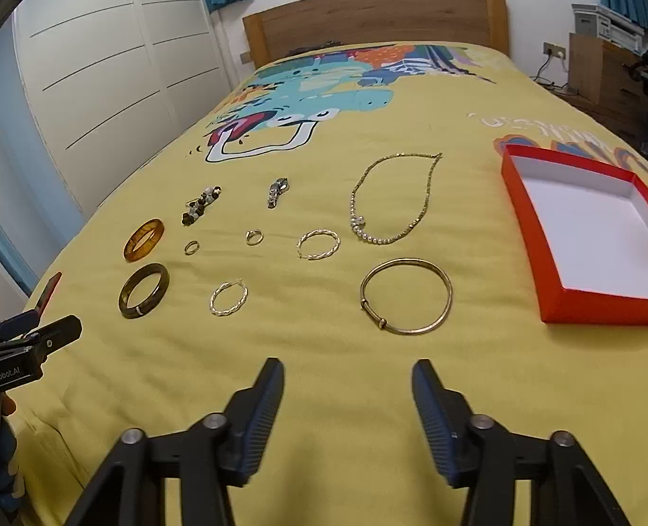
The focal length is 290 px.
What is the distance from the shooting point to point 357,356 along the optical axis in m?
0.178

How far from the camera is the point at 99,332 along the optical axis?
0.269 meters

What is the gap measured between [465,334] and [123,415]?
0.285m

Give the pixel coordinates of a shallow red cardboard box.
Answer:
[623, 309]

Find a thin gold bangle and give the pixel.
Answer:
(406, 295)

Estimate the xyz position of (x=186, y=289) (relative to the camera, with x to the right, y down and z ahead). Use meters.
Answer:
(-0.141, 0.024, 0.275)

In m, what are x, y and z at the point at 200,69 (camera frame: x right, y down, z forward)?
(-0.793, -1.228, 1.427)

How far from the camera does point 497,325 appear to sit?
0.167 metres

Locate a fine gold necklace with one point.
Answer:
(396,199)

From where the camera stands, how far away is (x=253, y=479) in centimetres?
13.3

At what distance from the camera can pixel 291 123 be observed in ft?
1.762

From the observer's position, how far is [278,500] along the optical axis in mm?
121

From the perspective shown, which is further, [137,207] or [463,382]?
[137,207]

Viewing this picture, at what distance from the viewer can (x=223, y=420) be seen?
2.75 inches

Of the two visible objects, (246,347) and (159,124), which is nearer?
(246,347)

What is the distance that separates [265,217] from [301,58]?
1.386m

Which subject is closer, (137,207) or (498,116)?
(498,116)

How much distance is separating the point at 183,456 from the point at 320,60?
5.068 ft

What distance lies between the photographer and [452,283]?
199mm

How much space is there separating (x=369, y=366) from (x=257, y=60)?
79.64 inches
